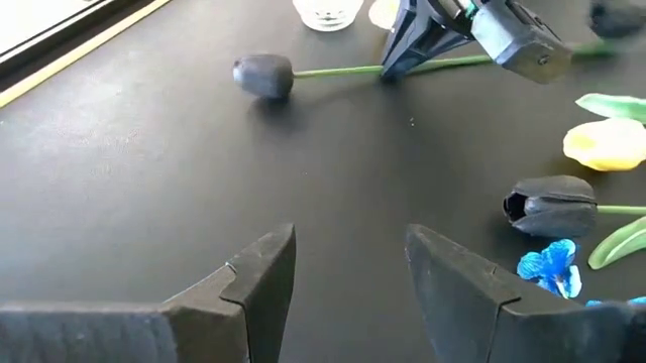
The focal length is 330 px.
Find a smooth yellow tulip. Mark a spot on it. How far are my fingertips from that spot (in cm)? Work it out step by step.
Where the fingertips would meet: pixel (355, 241), depth ≈ 11.0 cm
Smooth yellow tulip: pixel (604, 144), depth ≈ 19.0 cm
Forward = object depth - fingertip depth = 19.0 - 11.0 = 8.0 cm
Right of the fingertips ≈ 15.3 cm
Down from the fingertips ≈ -4.2 cm
Total distance = sqrt(forward^2 + right^2 + down^2) = sqrt(8.0^2 + 15.3^2 + (-4.2)^2) = 17.8 cm
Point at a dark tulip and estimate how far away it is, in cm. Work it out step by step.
Position in the image: (550, 203)
Opposite edges: (550, 176), (550, 236)
Size in the image = 236 - 176 = 60 px
Real size ≈ 3.1 cm
Distance from the camera = focal length * real size / size in the image = 330 * 3.1 / 60 = 17.1 cm
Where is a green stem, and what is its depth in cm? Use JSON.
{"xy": [611, 210], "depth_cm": 19.1}
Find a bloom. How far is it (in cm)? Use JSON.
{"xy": [546, 266], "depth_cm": 16.5}
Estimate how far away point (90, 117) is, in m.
0.254
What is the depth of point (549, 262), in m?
0.165
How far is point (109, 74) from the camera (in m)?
0.286
